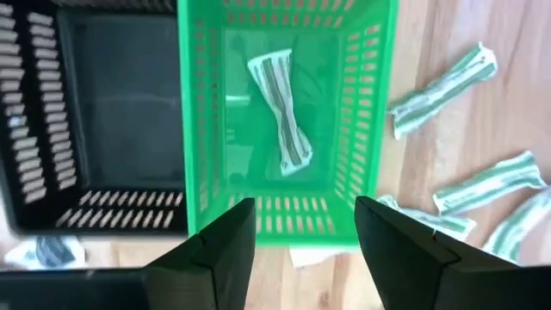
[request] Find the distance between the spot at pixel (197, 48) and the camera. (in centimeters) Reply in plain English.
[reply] In this image, the depth of the spot at pixel (197, 48) is roughly 15.4 centimeters.
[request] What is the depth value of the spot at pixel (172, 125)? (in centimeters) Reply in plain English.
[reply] Relative to the camera, the spot at pixel (172, 125) sits at a depth of 20.5 centimeters.
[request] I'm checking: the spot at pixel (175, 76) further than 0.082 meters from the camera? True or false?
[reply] true
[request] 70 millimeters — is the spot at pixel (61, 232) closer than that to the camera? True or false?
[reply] false
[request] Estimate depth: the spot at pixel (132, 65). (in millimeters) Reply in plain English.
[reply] Along the camera's viewing axis, the spot at pixel (132, 65) is 194 millimeters out.
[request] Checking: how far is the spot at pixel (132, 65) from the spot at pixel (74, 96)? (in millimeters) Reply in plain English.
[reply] distance from the spot at pixel (132, 65) to the spot at pixel (74, 96) is roughly 47 millimeters
